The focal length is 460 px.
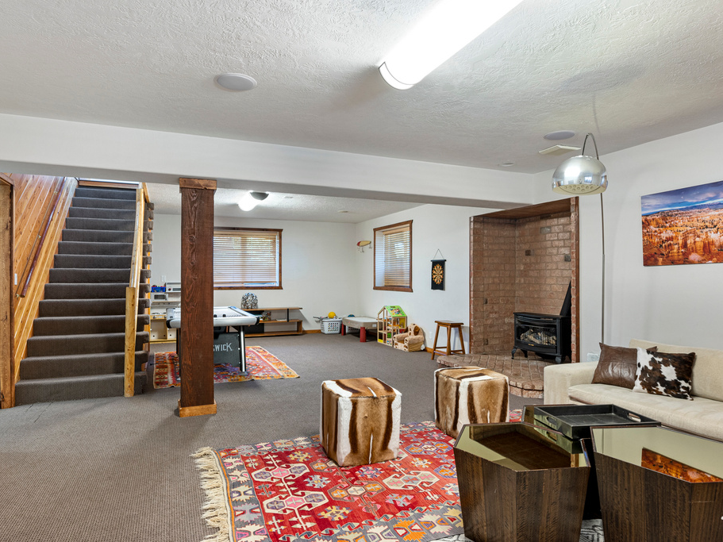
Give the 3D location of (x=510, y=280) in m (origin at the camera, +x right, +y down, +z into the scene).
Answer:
(2.25, 0.14, 7.01)

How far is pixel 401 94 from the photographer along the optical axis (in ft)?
10.0

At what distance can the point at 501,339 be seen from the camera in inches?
270

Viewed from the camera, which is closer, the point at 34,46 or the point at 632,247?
the point at 34,46

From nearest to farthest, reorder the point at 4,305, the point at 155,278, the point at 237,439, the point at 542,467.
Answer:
the point at 542,467, the point at 237,439, the point at 4,305, the point at 155,278

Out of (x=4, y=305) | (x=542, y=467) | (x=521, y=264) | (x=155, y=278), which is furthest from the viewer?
(x=155, y=278)

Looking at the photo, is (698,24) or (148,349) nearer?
(698,24)

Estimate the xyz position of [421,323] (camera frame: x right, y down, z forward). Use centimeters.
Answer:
(103, 90, 790)

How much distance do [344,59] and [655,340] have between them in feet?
12.0

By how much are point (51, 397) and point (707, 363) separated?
5523mm

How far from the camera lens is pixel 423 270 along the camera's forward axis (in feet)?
26.1

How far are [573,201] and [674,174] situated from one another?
1056 millimetres

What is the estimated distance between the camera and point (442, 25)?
6.88ft

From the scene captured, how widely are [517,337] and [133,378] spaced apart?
4676mm

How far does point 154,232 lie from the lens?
341 inches

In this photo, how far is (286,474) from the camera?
9.13 ft

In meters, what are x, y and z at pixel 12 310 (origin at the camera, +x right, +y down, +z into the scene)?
(-3.26, 0.37, 4.22)

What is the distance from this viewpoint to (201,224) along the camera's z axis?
403cm

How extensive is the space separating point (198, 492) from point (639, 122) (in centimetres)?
407

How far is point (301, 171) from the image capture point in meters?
4.33

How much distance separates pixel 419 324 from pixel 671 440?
19.0 ft

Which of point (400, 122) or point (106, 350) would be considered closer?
point (400, 122)

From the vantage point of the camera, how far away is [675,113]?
3474 mm
